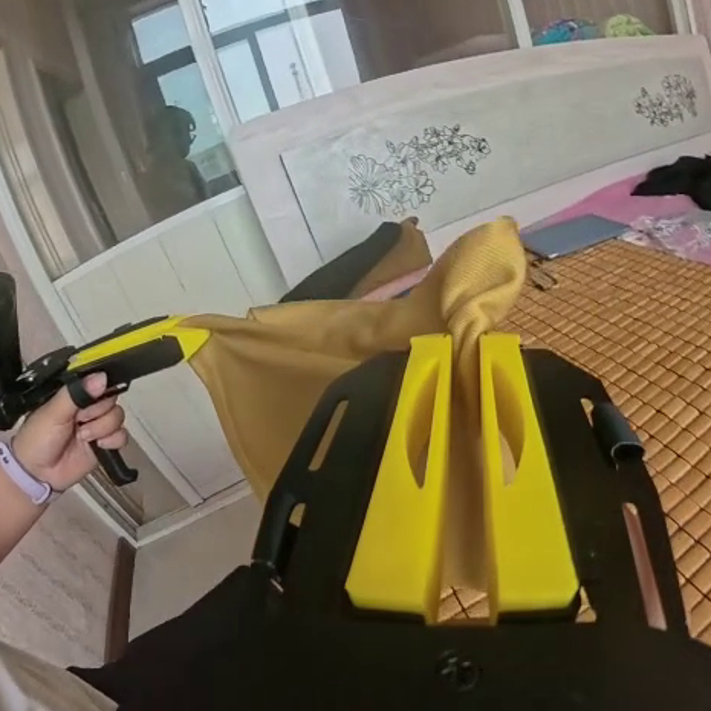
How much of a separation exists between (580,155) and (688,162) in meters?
0.350

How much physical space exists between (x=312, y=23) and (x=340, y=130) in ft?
1.000

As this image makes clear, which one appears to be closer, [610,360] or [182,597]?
[610,360]

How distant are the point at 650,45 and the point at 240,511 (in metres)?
2.048

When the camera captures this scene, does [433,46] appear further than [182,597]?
No

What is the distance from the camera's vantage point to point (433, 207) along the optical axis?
97.6cm

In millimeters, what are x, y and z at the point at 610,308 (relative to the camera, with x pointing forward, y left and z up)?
(635, -427, 79)

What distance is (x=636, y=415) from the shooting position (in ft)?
1.455

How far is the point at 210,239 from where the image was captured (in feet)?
3.412

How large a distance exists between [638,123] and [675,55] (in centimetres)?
35.9

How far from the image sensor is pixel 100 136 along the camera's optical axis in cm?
90.3

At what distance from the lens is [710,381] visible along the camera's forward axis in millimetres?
421

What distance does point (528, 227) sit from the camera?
1036 millimetres

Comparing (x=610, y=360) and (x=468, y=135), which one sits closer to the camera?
(x=610, y=360)

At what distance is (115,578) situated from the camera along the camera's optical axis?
4.238 feet

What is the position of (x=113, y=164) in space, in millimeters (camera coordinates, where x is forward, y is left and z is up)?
(938, 617, 446)

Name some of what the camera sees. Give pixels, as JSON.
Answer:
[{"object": "shirt", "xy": [321, 349]}]

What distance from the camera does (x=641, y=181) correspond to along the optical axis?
103.2 centimetres
